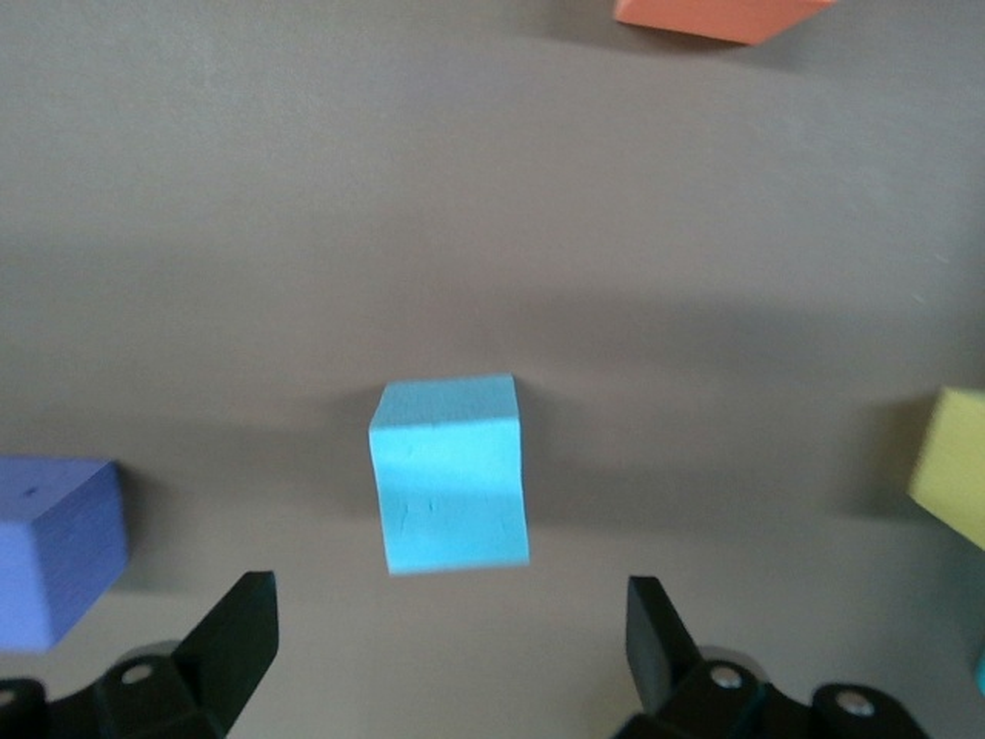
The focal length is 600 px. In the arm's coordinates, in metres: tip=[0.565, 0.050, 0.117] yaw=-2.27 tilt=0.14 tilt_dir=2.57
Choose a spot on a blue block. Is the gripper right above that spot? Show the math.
Blue block: pixel (442, 434)
Going straight down, the gripper lands at: (463, 483)
Error right in the picture ≈ -0.008 m
Error up in the picture ≈ 0.020 m
Picture right, in the arm's axes = (cos(yaw), sin(yaw)) = (cos(-2.27), sin(-2.27)) = (-0.644, -0.765)
Picture up, in the arm's axes = (-sin(yaw), cos(yaw)) = (0.765, -0.644)
Move = error right * picture right + error up * picture up = -0.008 * (-0.644, -0.765) + 0.020 * (0.765, -0.644) = (0.020, -0.007) m
New position = tip + move = (0.565, 0.050) + (0.020, -0.007) = (0.585, 0.043) m
Length of the move = sqrt(0.020^2 + (-0.007)^2) = 0.021 m
Lined up (within 0.02 m)? 0.021 >= 0.02, so no
